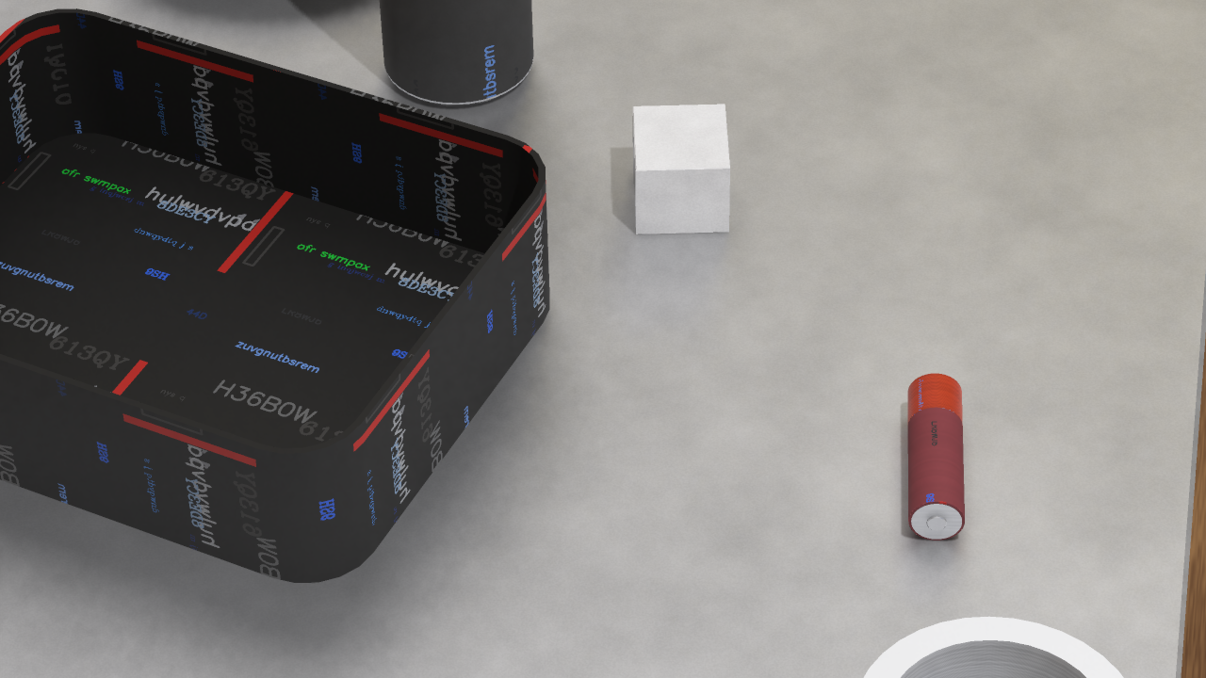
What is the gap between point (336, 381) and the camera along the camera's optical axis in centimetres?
127.2

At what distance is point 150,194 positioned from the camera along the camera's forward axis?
1.36m

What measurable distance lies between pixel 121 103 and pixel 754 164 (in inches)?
10.66

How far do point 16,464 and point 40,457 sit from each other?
15mm

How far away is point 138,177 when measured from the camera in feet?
4.48

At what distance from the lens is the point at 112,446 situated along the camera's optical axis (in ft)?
3.91

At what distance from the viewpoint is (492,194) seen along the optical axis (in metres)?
1.30

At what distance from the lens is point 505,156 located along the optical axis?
4.217ft

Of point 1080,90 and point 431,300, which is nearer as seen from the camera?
point 431,300

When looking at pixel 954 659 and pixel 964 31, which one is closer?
pixel 954 659

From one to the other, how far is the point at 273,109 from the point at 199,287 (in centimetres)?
8.1

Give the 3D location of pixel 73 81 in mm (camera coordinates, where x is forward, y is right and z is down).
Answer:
(1370, -225, -110)

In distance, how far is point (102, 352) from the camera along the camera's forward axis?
1.29 metres

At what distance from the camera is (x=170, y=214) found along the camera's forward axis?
1.35 m

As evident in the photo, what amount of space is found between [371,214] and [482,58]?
9.1cm

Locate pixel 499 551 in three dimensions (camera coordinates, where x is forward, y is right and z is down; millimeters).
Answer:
(1207, -39, 80)

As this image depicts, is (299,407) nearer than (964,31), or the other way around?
(299,407)
